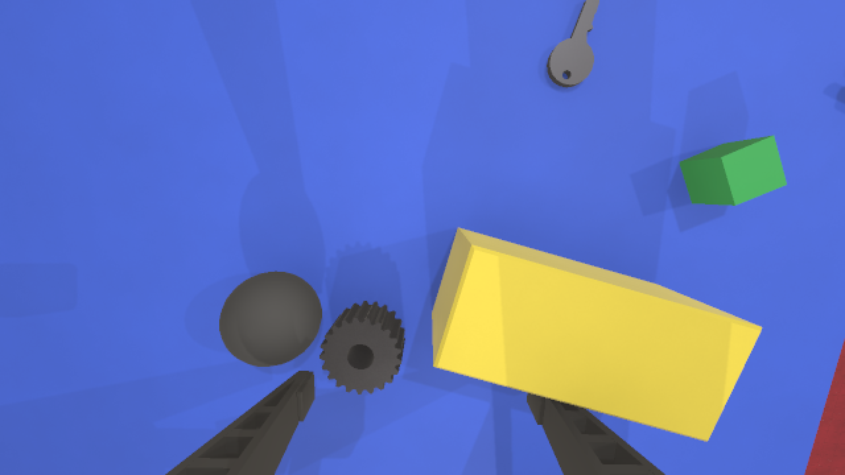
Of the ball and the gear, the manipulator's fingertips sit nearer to the gear.
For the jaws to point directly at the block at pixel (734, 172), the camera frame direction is up.
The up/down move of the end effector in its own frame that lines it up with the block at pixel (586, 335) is 0.04 metres up.
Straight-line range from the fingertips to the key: 0.17 metres.
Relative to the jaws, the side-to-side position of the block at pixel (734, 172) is 0.13 metres to the right.
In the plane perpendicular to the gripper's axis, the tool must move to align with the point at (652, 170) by 0.11 metres to the right and 0.10 metres up.
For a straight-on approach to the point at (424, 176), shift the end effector 0.00 metres to the right and 0.09 metres up.
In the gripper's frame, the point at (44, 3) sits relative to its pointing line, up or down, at 0.18 metres up.
